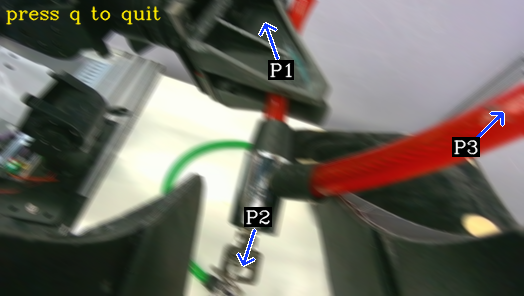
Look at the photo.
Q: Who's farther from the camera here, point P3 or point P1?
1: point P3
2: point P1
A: 2
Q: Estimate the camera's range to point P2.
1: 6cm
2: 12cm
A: 2
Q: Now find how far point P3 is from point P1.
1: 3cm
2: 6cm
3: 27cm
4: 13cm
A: 4
